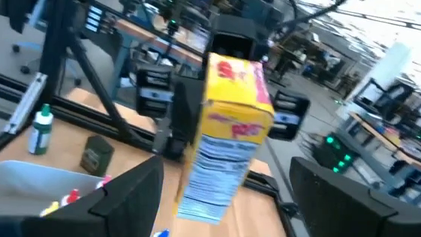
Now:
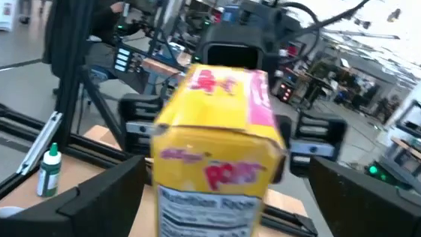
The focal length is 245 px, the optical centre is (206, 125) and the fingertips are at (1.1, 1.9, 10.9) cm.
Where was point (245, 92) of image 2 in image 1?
[252, 81]
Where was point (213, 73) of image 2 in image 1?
[231, 65]
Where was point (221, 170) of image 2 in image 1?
[240, 127]
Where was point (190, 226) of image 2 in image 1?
[216, 159]
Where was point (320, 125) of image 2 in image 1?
[291, 101]
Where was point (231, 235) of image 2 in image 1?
[238, 166]
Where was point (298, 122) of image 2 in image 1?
[275, 97]
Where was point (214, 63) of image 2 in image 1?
[218, 47]
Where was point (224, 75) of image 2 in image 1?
[239, 67]
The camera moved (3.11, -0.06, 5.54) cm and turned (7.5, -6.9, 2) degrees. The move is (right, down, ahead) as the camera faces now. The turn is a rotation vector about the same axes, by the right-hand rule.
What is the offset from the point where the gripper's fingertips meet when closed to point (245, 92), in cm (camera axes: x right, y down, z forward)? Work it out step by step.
Match in image 1: (252, 81)
Lens distortion: small
With the camera's turn undone = (252, 81) rotated by (-7.5, 6.9, -2) degrees = (281, 111)
Parallax in x = 281 - 245 = 36 px
Pixels from centre = 281 - 206 = 75 px
Depth = (focal length * move right - pixels from centre * move ahead) / parallax = (245 * 3.11 - 75 * 5.54) / 36 = (761.95 - 415.5) / 36 = 346.45 / 36 = 9.6 cm
Right of the camera = (x - centre x) * depth / focal length = (245 - 206) * 9.6 / 245 = 1.5 cm
Down from the camera = (y - centre y) * depth / focal length = (92 - 125) * 9.6 / 245 = -1.3 cm
Offset = (right, down, depth) - fingertips = (1.5, -1.3, 9.6) - (1.1, 1.9, 10.9) = (0.4, -3.2, -1.3) cm
If I closed now, would that point be between the fingertips? no
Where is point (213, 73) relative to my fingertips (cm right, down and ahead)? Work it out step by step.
Match in image 1: (231, 65)
Lens distortion: small
With the camera's turn undone = (231, 65) rotated by (-7.5, 6.9, -2) degrees = (259, 96)
Parallax in x = 259 - 213 = 46 px
Pixels from centre = 259 - 206 = 53 px
Depth = (focal length * move right - pixels from centre * move ahead) / parallax = (245 * 3.11 - 53 * 5.54) / 46 = (761.95 - 293.62) / 46 = 468.33 / 46 = 10.2 cm
Right of the camera = (x - centre x) * depth / focal length = (213 - 206) * 10.2 / 245 = 0.3 cm
Down from the camera = (y - centre y) * depth / focal length = (73 - 125) * 10.2 / 245 = -2.2 cm
Offset = (right, down, depth) - fingertips = (0.3, -2.2, 10.2) - (1.1, 1.9, 10.9) = (-0.8, -4.1, -0.7) cm
If I closed now, would that point be between the fingertips? no
